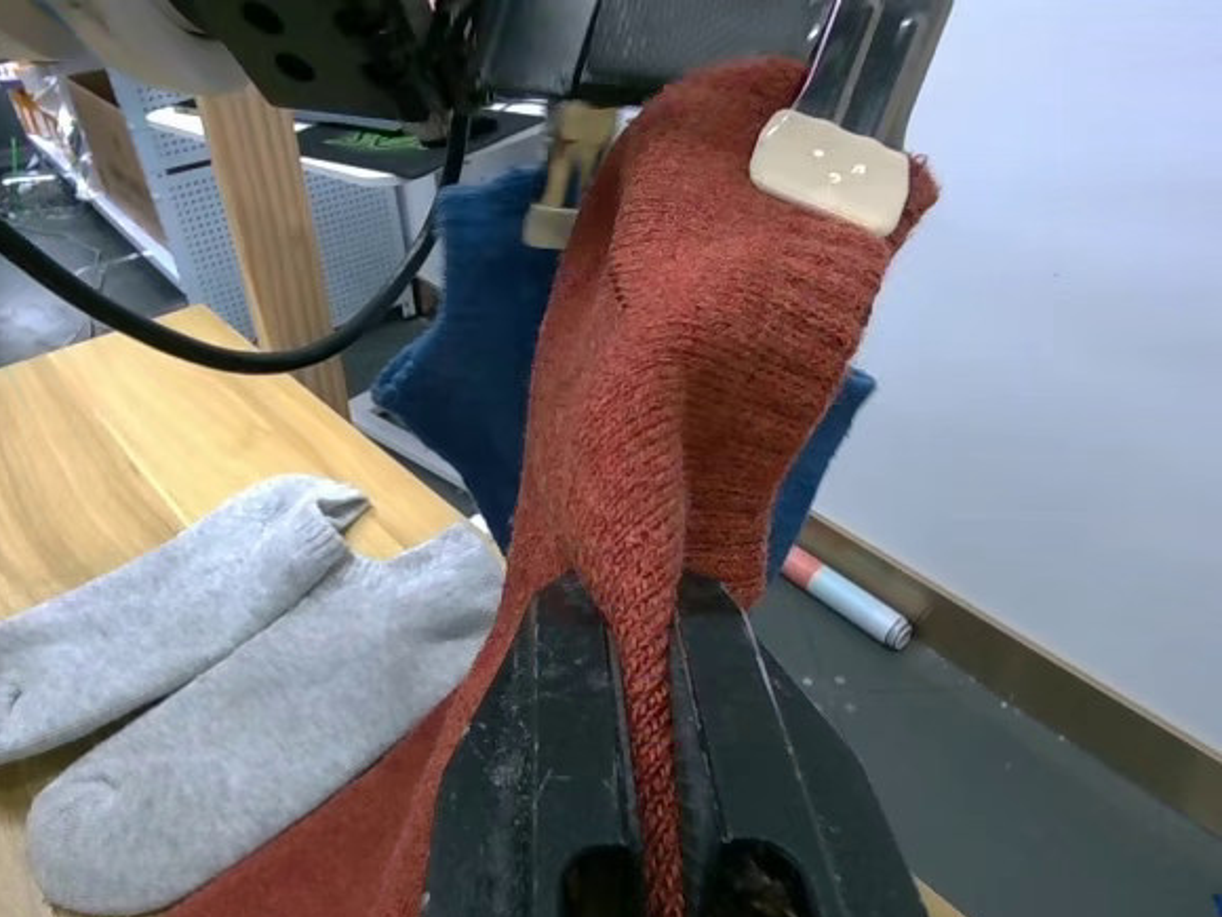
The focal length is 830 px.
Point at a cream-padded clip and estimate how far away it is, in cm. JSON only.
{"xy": [812, 163], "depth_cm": 10.8}
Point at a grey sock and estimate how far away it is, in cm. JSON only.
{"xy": [53, 673], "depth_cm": 31.8}
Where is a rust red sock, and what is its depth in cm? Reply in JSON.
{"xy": [708, 310], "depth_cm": 9.6}
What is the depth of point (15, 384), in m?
0.516
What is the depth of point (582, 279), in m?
0.120
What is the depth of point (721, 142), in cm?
11.3
